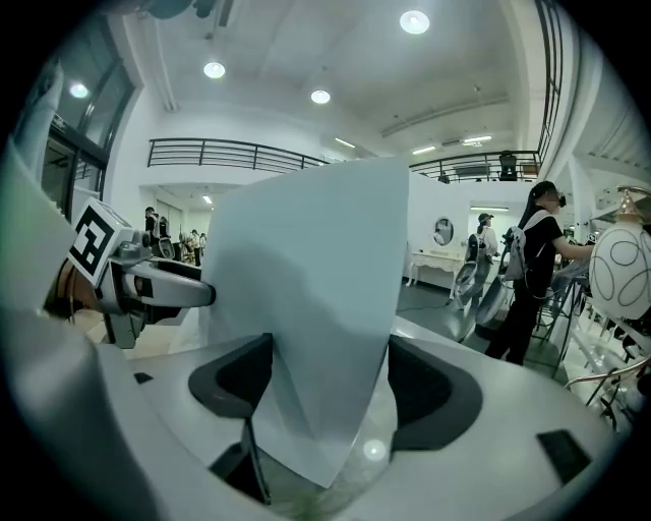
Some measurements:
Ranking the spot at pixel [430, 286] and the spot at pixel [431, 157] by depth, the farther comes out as the spot at pixel [431, 157].
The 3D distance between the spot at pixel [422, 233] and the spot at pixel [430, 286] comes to 1.18 m.
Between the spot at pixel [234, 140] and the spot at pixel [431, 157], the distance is 8.29 m.
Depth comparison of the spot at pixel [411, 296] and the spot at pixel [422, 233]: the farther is the spot at pixel [422, 233].
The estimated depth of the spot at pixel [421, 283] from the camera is 3.15 m.
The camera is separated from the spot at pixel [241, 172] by 3.48 m.
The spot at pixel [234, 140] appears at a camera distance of 3.24 m.
